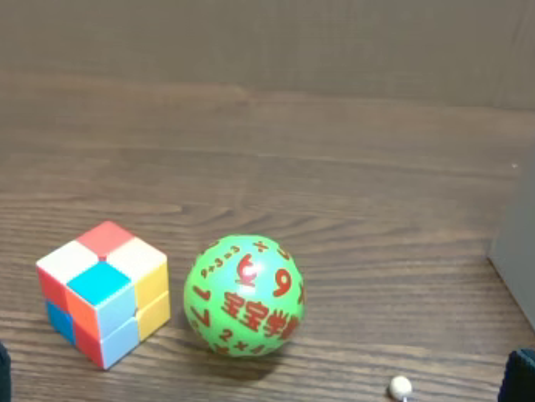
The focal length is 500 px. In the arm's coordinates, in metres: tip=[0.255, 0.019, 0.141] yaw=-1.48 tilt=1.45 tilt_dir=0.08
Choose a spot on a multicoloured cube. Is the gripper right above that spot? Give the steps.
Multicoloured cube: pixel (105, 272)
Spot straight below the gripper: below the picture
Offset right in the picture ≈ -0.073 m
Offset up in the picture ≈ 0.132 m
Picture right, in the arm's axes = (cos(yaw), sin(yaw)) = (cos(-1.48), sin(-1.48)) = (0.091, -0.996)
Picture up, in the arm's axes = (-sin(yaw), cos(yaw)) = (0.996, 0.091)
Move = offset right × picture right + offset up × picture up = -0.073 × (0.091, -0.996) + 0.132 × (0.996, 0.091) = (0.125, 0.085) m
Goal = tip + move = (0.255, 0.019) + (0.125, 0.085) = (0.380, 0.104) m
Length of the move = √(0.125² + 0.085²) = 0.151 m
Lined up (within 0.02 m)? 0.151 ≥ 0.02, so no
